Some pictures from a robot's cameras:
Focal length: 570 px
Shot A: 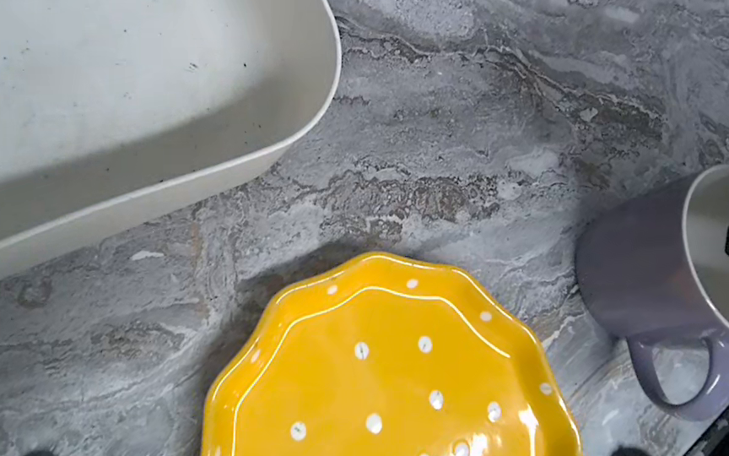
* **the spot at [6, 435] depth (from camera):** 24.7 cm
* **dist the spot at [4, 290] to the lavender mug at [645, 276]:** 31.9 cm
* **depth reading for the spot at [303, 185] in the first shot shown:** 31.8 cm
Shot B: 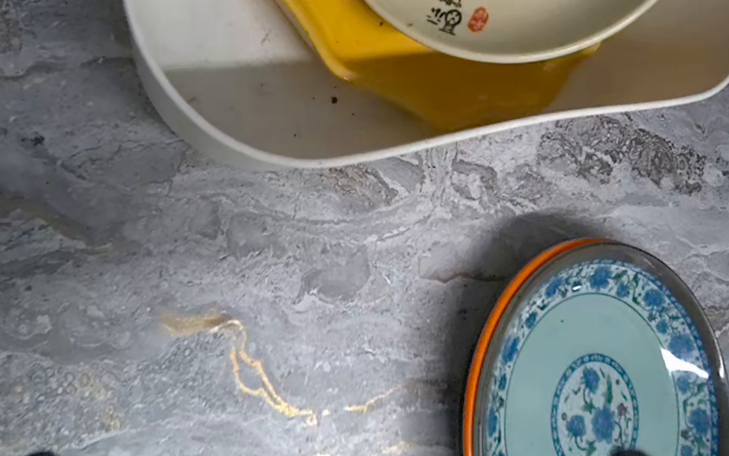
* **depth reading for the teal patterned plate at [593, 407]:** 28.8 cm
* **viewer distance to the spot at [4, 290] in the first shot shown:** 25.7 cm
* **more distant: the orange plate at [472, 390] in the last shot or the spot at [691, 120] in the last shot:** The spot at [691, 120] in the last shot
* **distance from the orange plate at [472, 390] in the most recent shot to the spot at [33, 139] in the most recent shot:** 19.0 cm
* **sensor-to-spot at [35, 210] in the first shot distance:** 26.7 cm
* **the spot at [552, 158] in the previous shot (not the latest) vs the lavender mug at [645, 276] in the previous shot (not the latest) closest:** The lavender mug at [645, 276] in the previous shot (not the latest)
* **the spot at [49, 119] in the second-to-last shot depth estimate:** 27.8 cm
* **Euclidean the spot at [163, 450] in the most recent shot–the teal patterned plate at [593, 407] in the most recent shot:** 19.8 cm
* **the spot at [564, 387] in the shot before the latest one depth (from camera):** 34.3 cm
